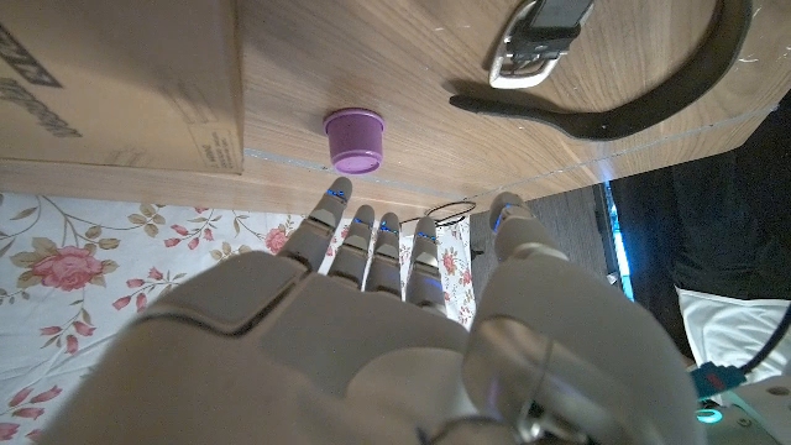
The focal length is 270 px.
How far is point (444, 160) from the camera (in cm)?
41.4
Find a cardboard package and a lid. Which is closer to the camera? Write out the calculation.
Cardboard package: at (118, 80), depth ~ 10.8 cm
Lid: at (355, 140), depth ~ 26.1 cm
Depths: 10.8 < 26.1
Answer: cardboard package
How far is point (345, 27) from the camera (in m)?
0.176
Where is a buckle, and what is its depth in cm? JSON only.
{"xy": [537, 36], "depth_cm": 19.2}
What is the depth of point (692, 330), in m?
1.147
